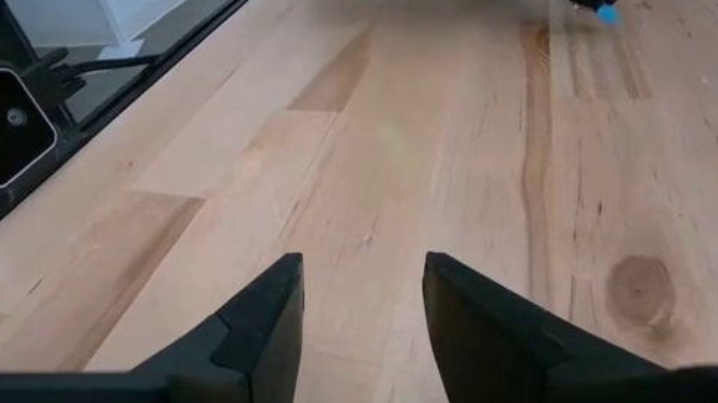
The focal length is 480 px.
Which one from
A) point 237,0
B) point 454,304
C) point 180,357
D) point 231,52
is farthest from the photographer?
point 237,0

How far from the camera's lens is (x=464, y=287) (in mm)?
87

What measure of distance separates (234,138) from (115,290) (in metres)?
0.094

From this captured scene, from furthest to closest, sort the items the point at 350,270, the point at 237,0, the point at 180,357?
the point at 237,0 > the point at 350,270 > the point at 180,357

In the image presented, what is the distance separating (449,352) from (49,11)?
3135mm

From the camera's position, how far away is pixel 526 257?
15.4cm

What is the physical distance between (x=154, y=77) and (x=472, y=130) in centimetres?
20.5

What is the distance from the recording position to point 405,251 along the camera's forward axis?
6.37 inches

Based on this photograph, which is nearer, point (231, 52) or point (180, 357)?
point (180, 357)

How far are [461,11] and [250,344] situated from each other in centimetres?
29.0

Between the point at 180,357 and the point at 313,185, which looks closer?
the point at 180,357

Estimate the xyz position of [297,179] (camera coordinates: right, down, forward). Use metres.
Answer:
(-0.026, -0.009, 0.198)

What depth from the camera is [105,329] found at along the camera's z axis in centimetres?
15.1

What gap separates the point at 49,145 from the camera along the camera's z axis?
0.722 feet

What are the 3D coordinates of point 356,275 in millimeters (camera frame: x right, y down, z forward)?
(-1, 24, 157)

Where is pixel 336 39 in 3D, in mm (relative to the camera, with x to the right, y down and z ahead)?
(-15, -103, 299)

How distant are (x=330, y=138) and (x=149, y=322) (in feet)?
0.361

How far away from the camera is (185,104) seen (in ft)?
0.858

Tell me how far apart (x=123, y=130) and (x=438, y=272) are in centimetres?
21.6

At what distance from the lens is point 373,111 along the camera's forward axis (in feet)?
0.752

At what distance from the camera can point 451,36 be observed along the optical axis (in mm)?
280

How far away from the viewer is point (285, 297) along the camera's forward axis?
0.081 metres

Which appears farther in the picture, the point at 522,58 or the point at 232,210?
the point at 522,58
